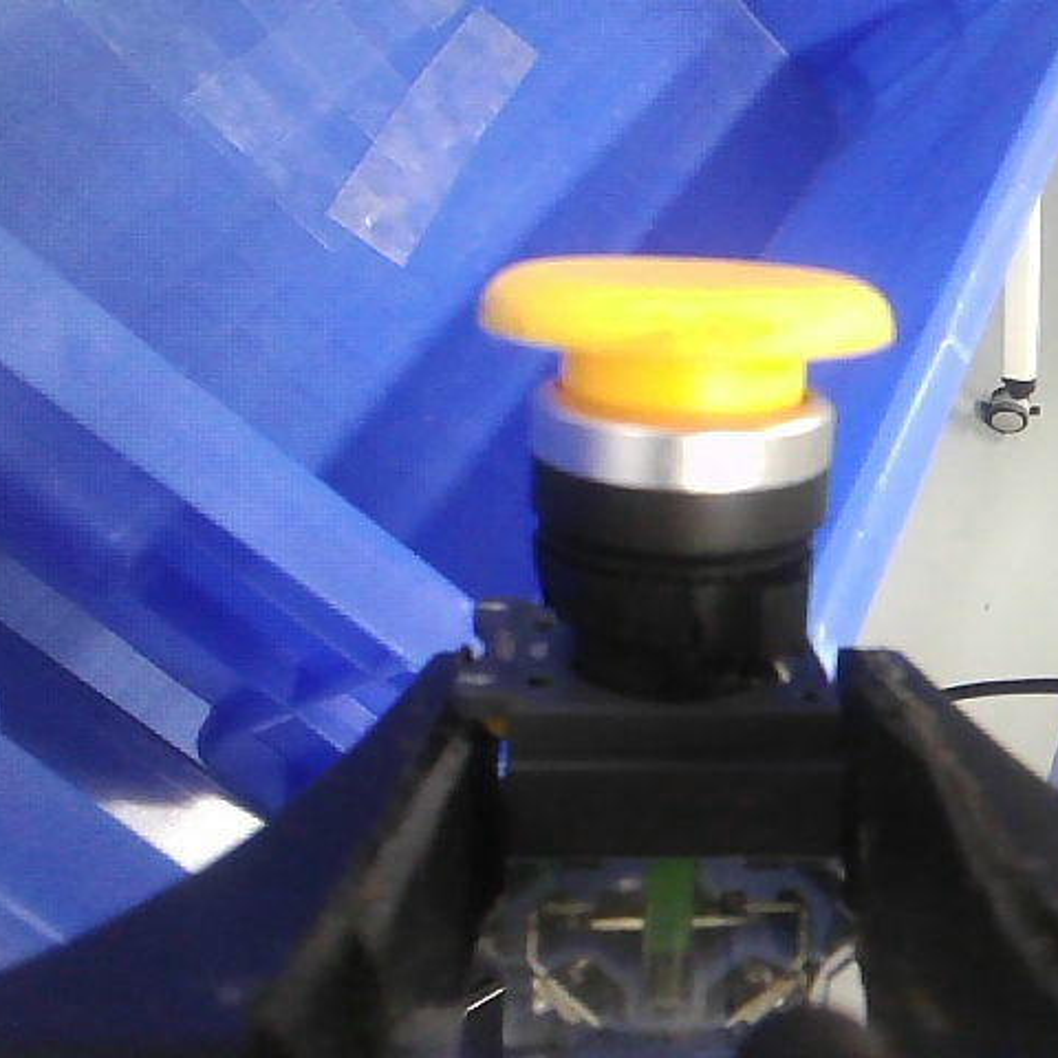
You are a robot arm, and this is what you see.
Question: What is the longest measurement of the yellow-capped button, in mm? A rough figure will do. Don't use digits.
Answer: Thirty-six millimetres.

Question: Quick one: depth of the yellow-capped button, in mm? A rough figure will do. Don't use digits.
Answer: Ninety-seven millimetres.

